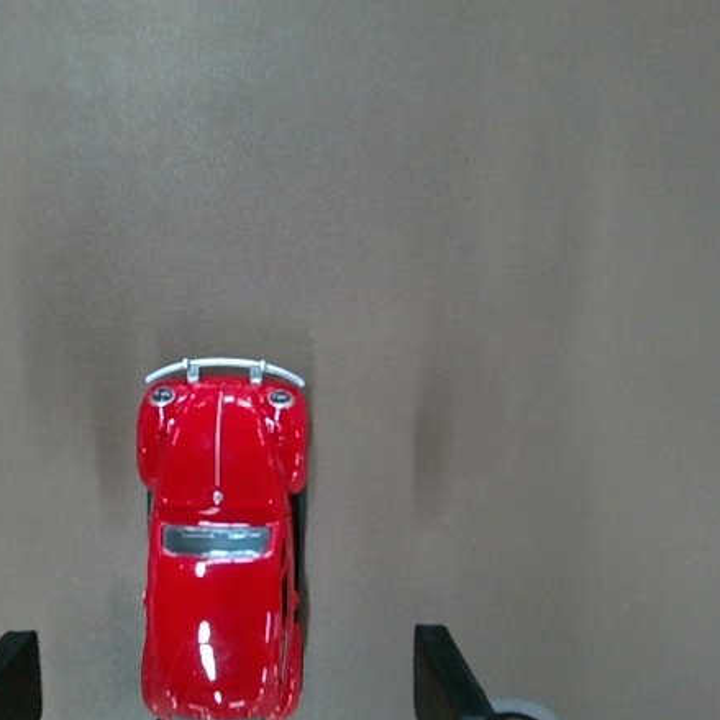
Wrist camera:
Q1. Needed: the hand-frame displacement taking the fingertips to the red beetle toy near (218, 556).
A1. left by 0.2 centimetres; up by 2.4 centimetres; back by 0.6 centimetres

